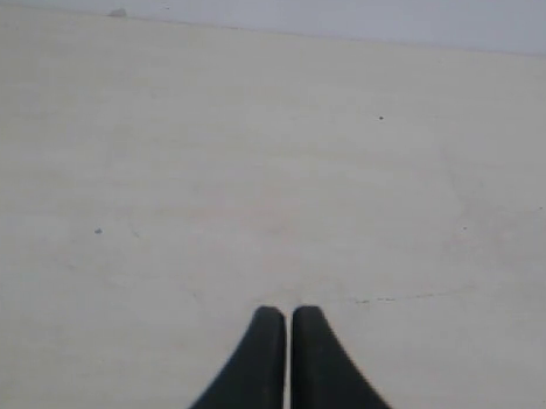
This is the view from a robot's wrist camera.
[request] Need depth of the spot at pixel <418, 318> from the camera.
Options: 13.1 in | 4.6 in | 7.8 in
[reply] 13.1 in
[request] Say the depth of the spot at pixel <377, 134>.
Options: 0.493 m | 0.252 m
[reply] 0.493 m
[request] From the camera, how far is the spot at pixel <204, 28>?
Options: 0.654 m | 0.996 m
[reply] 0.654 m
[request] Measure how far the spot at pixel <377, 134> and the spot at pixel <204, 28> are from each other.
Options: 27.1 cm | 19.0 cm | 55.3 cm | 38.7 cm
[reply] 27.1 cm
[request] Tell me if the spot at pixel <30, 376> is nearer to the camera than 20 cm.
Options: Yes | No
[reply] No
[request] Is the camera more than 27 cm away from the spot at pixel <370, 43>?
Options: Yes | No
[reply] Yes
